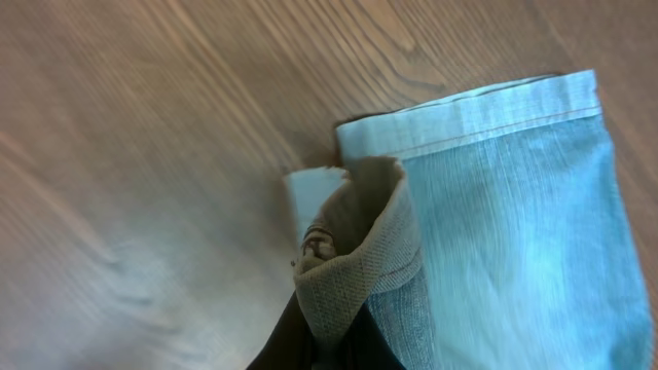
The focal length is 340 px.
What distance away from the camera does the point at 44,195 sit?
251 millimetres

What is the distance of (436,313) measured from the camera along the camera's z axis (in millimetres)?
271

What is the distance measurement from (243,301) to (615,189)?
31.3 cm

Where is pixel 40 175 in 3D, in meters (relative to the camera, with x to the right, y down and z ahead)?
(-0.219, -0.008, 0.249)

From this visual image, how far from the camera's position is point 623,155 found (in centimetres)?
26.5

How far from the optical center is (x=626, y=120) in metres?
0.263

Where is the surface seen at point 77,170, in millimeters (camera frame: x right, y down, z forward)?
(-191, -12, 250)

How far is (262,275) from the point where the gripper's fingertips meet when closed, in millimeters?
179

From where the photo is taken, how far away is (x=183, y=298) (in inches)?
10.32

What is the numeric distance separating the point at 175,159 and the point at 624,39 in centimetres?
35.8

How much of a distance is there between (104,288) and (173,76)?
0.567 feet

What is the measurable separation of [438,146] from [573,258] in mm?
147

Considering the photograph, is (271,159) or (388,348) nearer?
(388,348)

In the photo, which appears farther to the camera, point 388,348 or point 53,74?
point 53,74

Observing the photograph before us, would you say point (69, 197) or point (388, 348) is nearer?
point (388, 348)

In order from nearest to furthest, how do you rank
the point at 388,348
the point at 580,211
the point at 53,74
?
the point at 388,348, the point at 53,74, the point at 580,211

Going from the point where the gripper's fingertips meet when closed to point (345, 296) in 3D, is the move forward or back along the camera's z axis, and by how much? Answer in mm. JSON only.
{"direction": "back", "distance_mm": 18}

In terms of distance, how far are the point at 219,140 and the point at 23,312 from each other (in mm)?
206

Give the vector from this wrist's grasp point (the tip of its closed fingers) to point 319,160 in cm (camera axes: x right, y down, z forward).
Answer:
(-0.7, -5.3, 16.1)

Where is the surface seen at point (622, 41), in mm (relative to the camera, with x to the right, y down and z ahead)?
(227, -112, 257)

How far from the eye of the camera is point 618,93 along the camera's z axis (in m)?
0.260

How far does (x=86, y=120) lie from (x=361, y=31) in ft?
0.708

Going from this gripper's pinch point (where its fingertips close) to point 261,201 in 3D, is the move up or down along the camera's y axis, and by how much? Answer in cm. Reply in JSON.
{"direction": "up", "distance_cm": 2.1}

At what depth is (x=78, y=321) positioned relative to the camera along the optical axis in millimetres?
261

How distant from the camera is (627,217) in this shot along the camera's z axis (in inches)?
10.62

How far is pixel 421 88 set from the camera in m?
0.254

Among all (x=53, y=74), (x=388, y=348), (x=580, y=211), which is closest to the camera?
(x=388, y=348)
